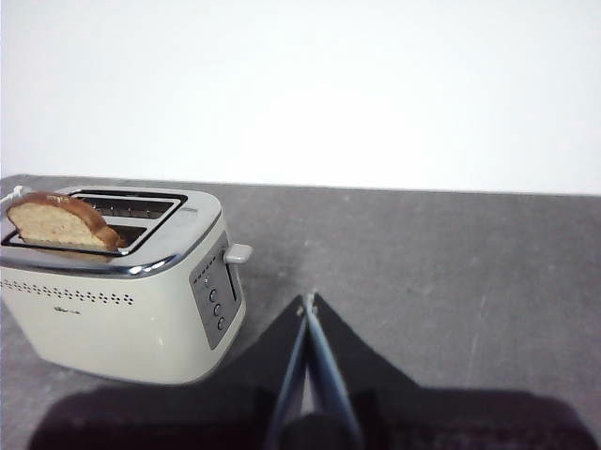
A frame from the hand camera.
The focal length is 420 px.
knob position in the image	<237, 251>
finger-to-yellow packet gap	not in view
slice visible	1
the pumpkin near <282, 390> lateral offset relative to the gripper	not in view
